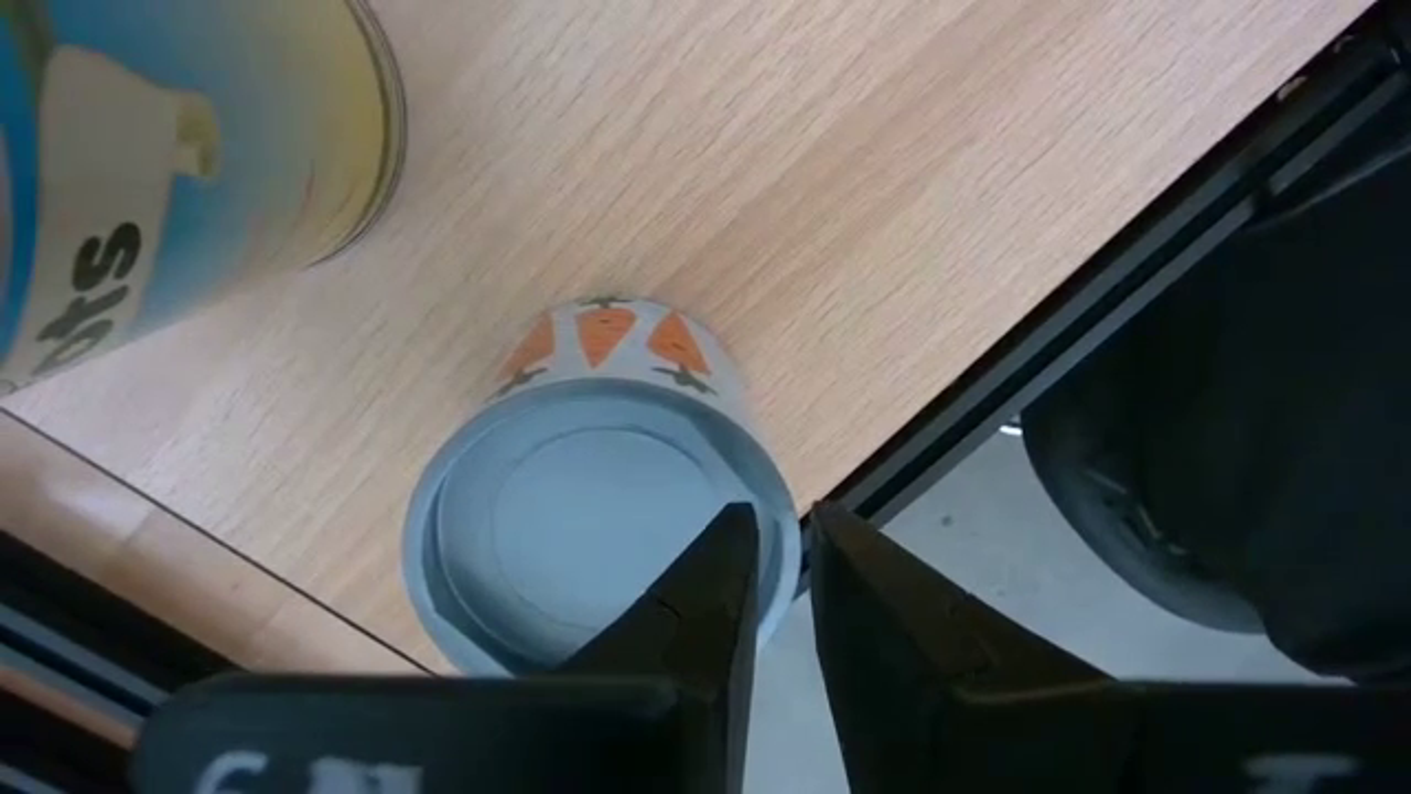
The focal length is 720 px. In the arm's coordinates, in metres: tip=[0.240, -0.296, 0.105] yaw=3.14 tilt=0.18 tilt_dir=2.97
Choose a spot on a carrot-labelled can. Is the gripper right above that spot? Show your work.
Carrot-labelled can: at (596, 512)
Where the gripper would land: (762, 496)
Offset right in the picture ≈ -0.027 m
Offset up in the picture ≈ -0.005 m
Picture right, in the arm's axes = (cos(yaw), sin(yaw)) = (cos(3.14), sin(3.14)) = (-1.000, 0.002)
Picture up, in the arm's axes = (-sin(yaw), cos(yaw)) = (-0.002, -1.000)
Move = offset right × picture right + offset up × picture up = -0.027 × (-1.000, 0.002) + (-0.005) × (-0.002, -1.000) = (0.027, 0.005) m
Target = tip + move = (0.240, -0.296) + (0.027, 0.005) = (0.267, -0.291) m
Length of the move = √(0.027² + 0.005²) = 0.027 m
Lined up (within 0.02 m)? 0.027 ≥ 0.02, so no
